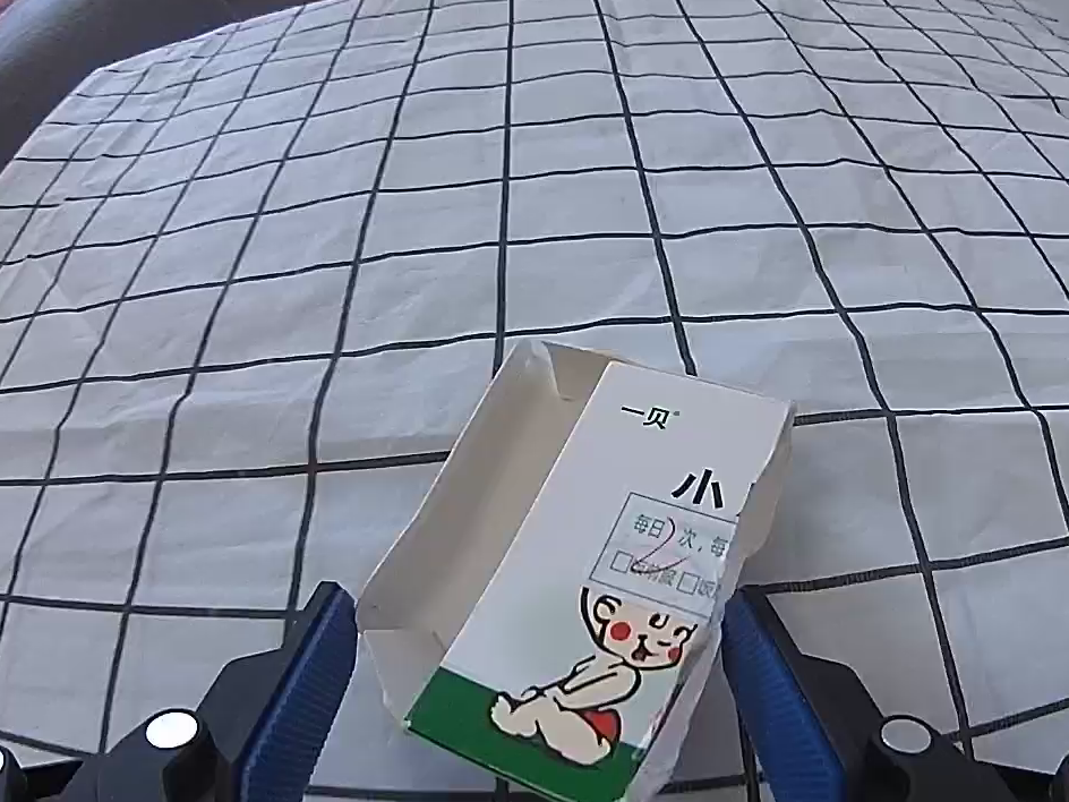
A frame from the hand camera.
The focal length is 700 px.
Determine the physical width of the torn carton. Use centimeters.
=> 5.6 cm.
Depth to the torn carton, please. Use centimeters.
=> 11.1 cm.
